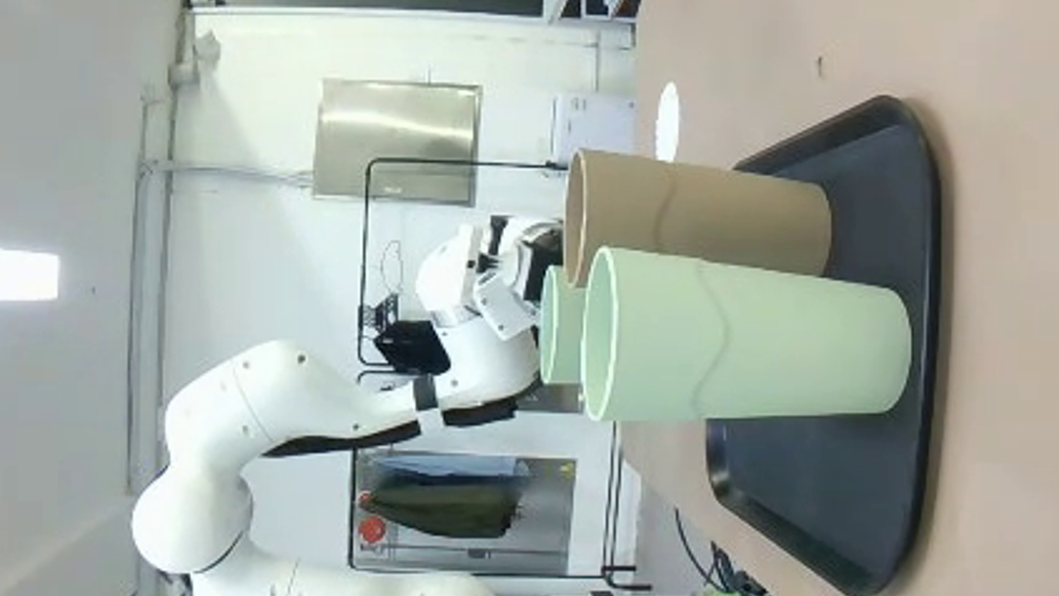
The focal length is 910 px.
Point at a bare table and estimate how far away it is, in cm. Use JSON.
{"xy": [1042, 68], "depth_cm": 29.5}
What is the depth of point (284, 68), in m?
4.511
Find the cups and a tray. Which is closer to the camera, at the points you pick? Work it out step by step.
Cups: pixel (744, 344), depth ≈ 40.4 cm
Tray: pixel (812, 487), depth ≈ 52.4 cm
Comparison: 40.4 < 52.4
Answer: cups
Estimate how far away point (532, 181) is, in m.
4.361
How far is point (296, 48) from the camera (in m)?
4.513
